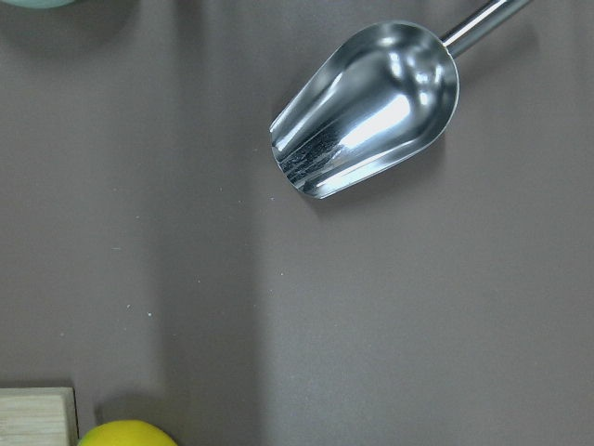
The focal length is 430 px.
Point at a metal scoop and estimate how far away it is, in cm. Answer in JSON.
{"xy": [380, 99], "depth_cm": 32.8}
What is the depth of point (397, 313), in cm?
35.8
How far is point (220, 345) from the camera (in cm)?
36.6
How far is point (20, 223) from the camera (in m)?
0.371
